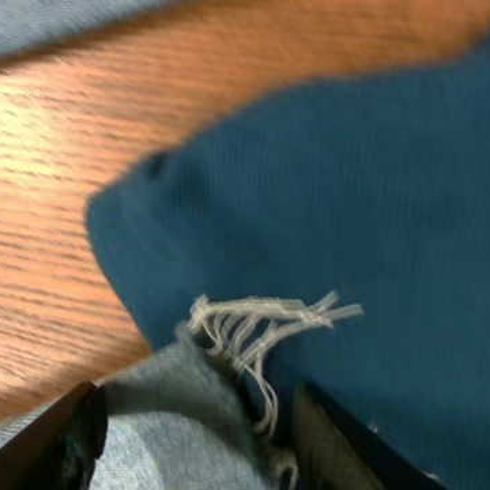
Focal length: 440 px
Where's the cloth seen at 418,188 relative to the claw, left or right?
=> right
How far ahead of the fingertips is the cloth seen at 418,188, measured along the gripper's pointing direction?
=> 1.2 centimetres
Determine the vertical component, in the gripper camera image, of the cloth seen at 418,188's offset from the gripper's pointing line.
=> up by 4.5 centimetres
